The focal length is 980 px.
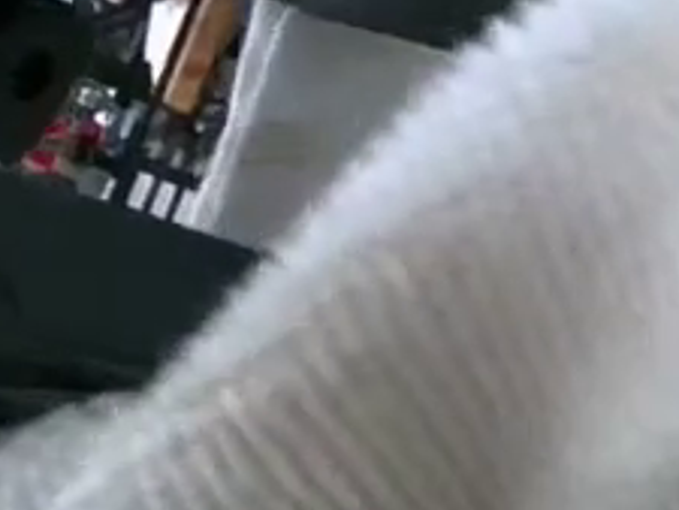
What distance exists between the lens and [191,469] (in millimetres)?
65

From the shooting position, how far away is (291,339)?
0.064 m

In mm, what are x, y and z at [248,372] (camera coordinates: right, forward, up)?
(-5, 64, -8)

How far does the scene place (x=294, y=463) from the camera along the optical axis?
65 mm

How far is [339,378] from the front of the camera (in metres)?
0.064

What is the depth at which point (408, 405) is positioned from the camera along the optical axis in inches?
2.56

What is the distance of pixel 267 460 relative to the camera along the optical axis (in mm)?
65

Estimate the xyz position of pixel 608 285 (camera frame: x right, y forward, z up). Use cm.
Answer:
(1.8, 6.3, -0.2)

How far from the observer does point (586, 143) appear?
62mm

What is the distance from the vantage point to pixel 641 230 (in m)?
0.062

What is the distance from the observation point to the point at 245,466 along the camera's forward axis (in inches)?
2.55
